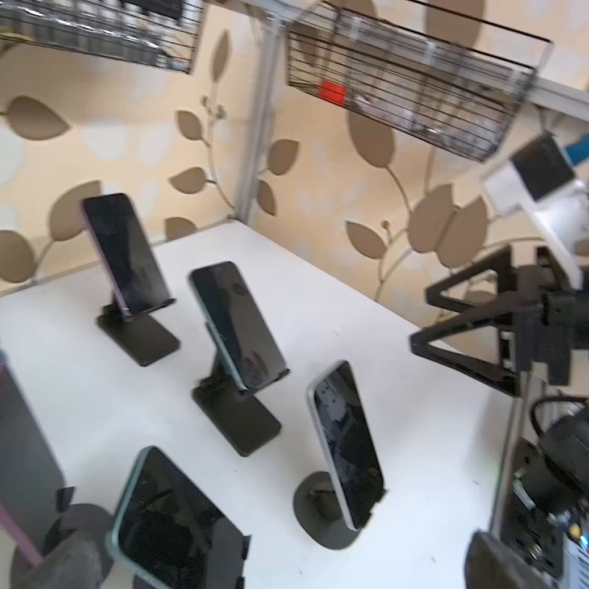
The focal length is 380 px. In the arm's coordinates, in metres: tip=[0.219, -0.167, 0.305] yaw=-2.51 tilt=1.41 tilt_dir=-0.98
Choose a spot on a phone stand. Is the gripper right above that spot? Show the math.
Phone stand: pixel (317, 509)
Going straight down, the gripper lands: below the picture
Offset right in the picture ≈ 0.108 m
Offset up in the picture ≈ 0.195 m
Picture right, in the arm's axes = (cos(yaw), sin(yaw)) = (cos(-2.51), sin(-2.51)) = (-0.807, -0.590)
Picture up, in the arm's axes = (-sin(yaw), cos(yaw)) = (0.590, -0.807)
Move = offset right * picture right + offset up * picture up = 0.108 * (-0.807, -0.590) + 0.195 * (0.590, -0.807) = (0.028, -0.221) m
Target = tip + move = (0.219, -0.167) + (0.028, -0.221) = (0.247, -0.388) m
Distance to move = sqrt(0.028^2 + (-0.221)^2) = 0.223 m
Lined up (within 0.02 m)? 0.223 >= 0.02, so no
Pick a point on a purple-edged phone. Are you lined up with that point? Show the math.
Purple-edged phone: pixel (7, 467)
Going straight down, the gripper lands: below the picture
Offset right in the picture ≈ -0.140 m
Offset up in the picture ≈ 0.099 m
Picture right, in the arm's axes = (cos(yaw), sin(yaw)) = (cos(-2.51), sin(-2.51)) = (-0.807, -0.590)
Picture up, in the arm's axes = (-sin(yaw), cos(yaw)) = (0.590, -0.807)
Move = offset right * picture right + offset up * picture up = -0.140 * (-0.807, -0.590) + 0.099 * (0.590, -0.807) = (0.171, 0.003) m
Target = tip + move = (0.219, -0.167) + (0.171, 0.003) = (0.390, -0.164) m
Distance to move = sqrt(0.171^2 + 0.003^2) = 0.171 m
Lined up (within 0.02 m)? 0.171 >= 0.02, so no
